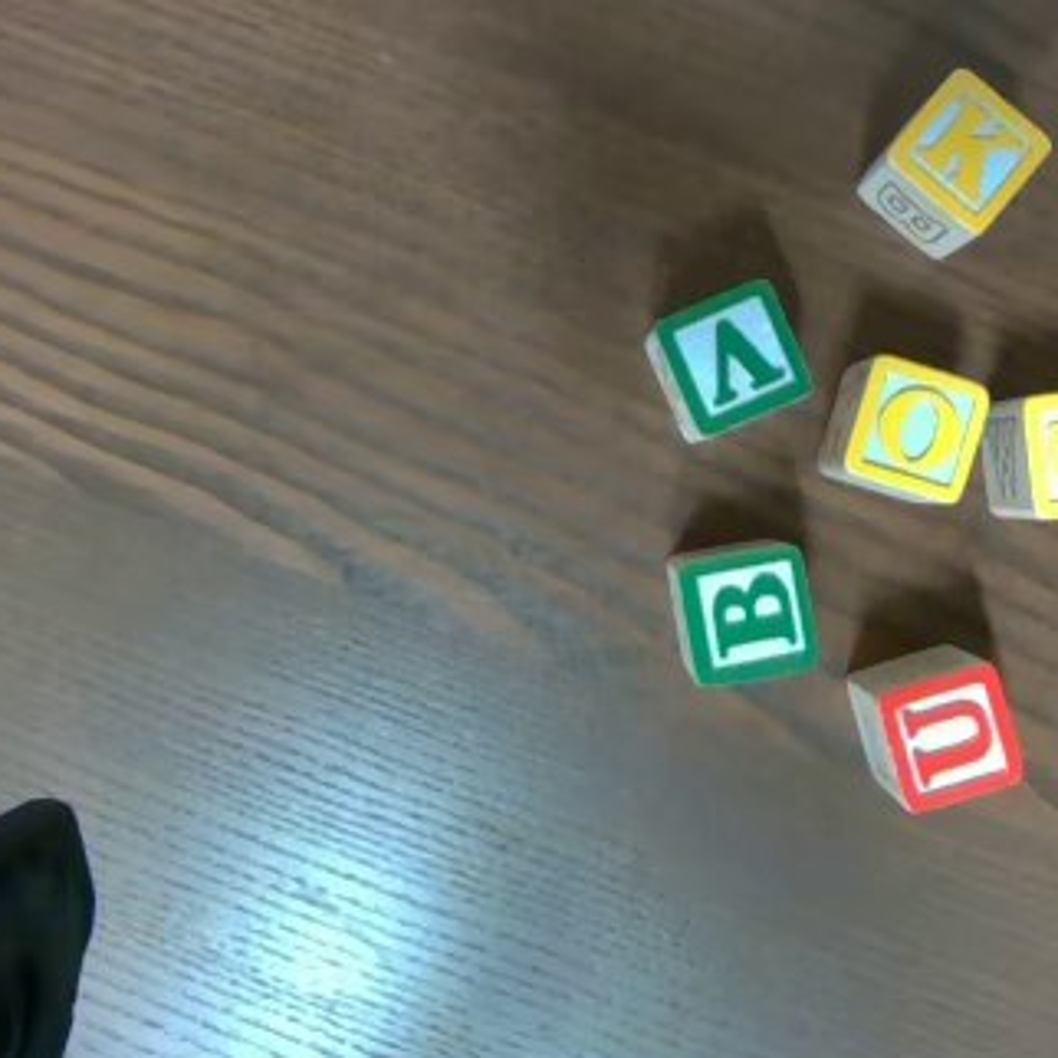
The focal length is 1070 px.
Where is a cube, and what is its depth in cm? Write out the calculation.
Position in the image: (961, 159)
Endpoints: (907, 127), (1002, 208)
Span in the image = √((1002 - 907)² + (208 - 127)²) = 125 px
Actual span ≈ 3.0 cm
Depth = focal length · actual span / span in the image = 1070 · 3.0 / 125 = 25.7 cm
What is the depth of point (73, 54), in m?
0.28
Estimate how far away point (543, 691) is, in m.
0.28
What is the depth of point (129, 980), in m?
0.28
